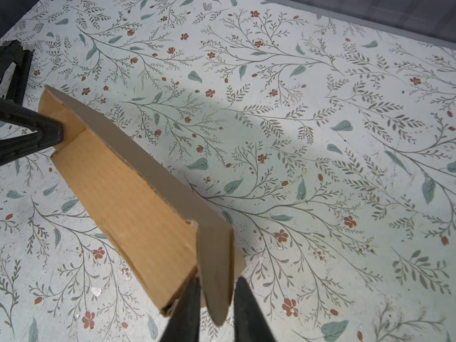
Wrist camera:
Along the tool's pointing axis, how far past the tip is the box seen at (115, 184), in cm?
The approach-axis offset between the TCP and the box seen at (115, 184) is 7.7 centimeters.

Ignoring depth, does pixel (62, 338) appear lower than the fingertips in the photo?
Yes.

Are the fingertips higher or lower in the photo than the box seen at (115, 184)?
The fingertips are lower in the photo.

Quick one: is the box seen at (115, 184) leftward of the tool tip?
yes

